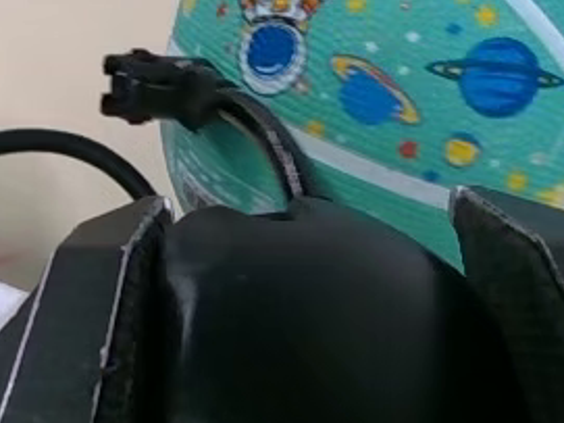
What's the distance to point (531, 280) from the camera position? Tell me briefly.
75 mm or so.
Camera-to-point (121, 317) range? Tell me briefly.
About 69 mm from the camera.
How much further from the lens than point (113, 286) is point (558, 96)? Tell me briefly.
Depth difference is 133 mm.
I'm checking: point (144, 380) further than 30 mm from the camera?
yes
How far away from the viewer does point (125, 359) sit? Tell me briefly.
Roughly 68 mm from the viewpoint.
Guess how far point (92, 386) is from the lens. Tell me briefly.
Approximately 61 mm.
